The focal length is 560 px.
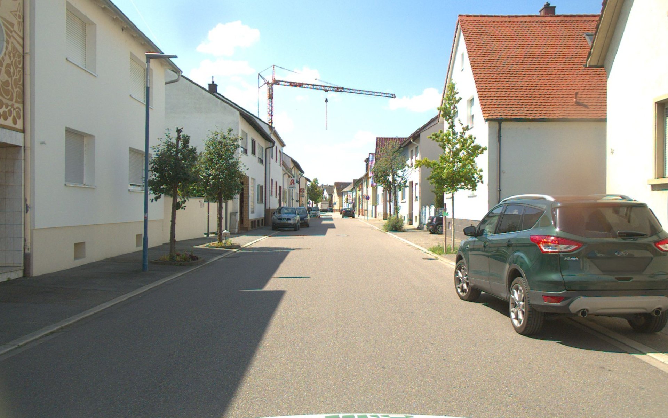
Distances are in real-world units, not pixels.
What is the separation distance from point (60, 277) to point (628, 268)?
1049 centimetres

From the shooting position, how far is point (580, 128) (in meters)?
21.7

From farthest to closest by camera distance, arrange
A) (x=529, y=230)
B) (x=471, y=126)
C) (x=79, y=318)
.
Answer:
(x=471, y=126) → (x=79, y=318) → (x=529, y=230)

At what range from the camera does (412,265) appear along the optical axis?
15.7 meters

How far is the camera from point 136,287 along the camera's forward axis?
1096 cm

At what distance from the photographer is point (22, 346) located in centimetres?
643

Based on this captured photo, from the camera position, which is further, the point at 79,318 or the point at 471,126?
the point at 471,126

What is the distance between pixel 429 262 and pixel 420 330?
32.5 feet

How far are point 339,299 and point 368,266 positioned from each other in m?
5.74

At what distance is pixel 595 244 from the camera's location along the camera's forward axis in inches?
235

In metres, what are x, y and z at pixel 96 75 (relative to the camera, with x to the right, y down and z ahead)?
(-6.32, -3.22, 14.58)

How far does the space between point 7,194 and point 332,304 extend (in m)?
7.19

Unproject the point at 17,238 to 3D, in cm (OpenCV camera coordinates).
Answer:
(-650, 63, 1134)

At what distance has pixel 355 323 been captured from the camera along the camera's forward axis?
7.49 m

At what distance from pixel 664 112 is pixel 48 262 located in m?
12.7

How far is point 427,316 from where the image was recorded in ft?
26.8

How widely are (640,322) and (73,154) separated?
12735 mm

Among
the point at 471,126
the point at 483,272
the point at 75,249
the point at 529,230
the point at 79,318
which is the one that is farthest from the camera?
the point at 471,126

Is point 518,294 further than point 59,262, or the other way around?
point 59,262

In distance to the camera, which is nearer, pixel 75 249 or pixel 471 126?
pixel 75 249

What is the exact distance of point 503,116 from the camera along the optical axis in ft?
70.6

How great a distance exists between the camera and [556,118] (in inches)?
843

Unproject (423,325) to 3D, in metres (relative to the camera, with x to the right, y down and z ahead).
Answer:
(1.13, 1.53, 7.53)
